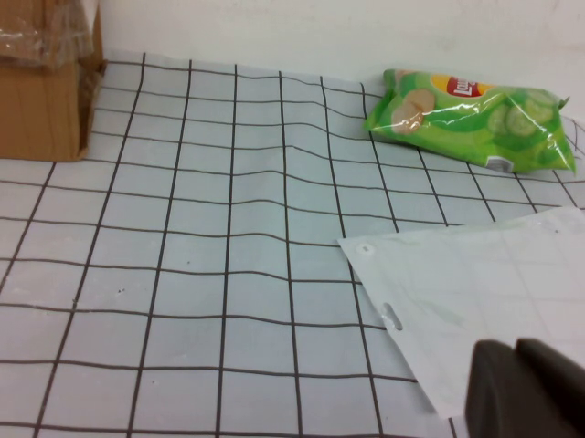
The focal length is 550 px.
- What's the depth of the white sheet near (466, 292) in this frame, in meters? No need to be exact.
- The distance between the lens and the white sheet near (466, 292) is 0.44 m.
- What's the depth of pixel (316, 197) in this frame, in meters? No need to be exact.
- The distance between the lens and pixel (316, 197) is 0.49 m.
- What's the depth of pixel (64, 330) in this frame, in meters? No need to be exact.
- The distance between the lens and pixel (64, 330) is 0.35 m.
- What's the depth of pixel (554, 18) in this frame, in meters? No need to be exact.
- The distance between the lens and pixel (554, 18) is 0.60 m.
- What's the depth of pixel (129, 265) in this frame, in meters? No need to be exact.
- The distance between the lens and pixel (129, 265) is 0.40 m.
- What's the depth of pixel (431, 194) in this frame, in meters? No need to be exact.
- The distance between the lens and pixel (431, 194) is 0.53 m.
